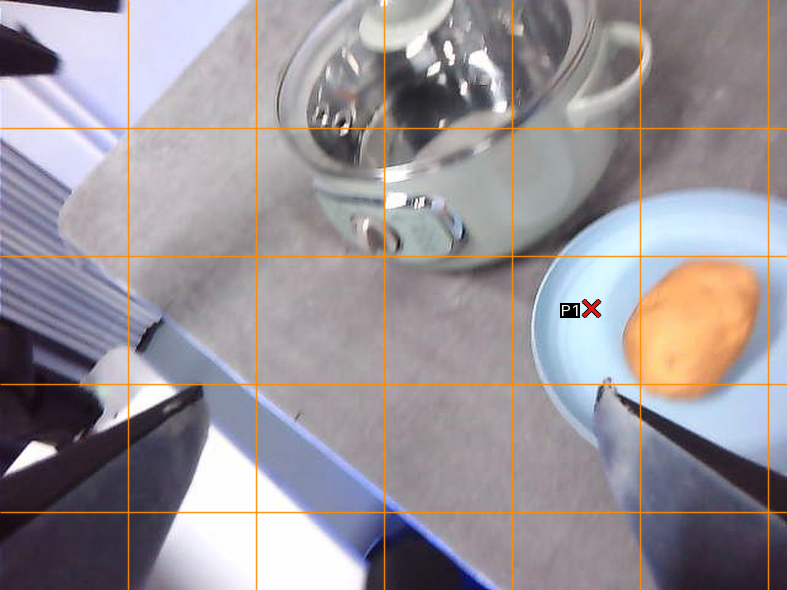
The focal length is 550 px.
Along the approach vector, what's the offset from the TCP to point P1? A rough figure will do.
10 in.
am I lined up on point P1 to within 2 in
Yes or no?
No.
